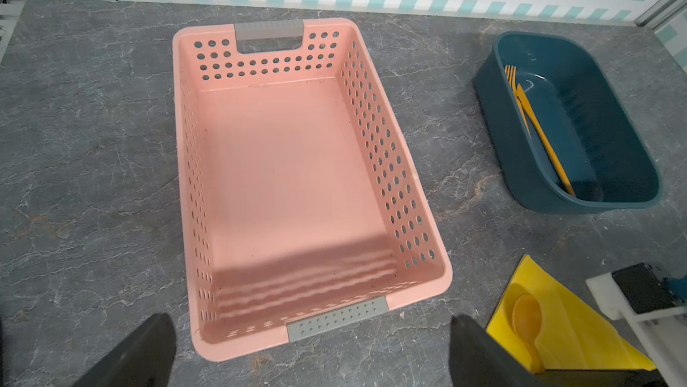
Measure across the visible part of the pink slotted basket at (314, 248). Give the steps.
Actual span: about 29.7 cm
Edge pixels: (243, 23), (329, 329)
Span in the image = sqrt((329 - 243)^2 + (329 - 23)^2) = 318 px
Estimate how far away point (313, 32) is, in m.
0.358
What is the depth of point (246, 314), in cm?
28.8
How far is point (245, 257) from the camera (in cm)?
31.2
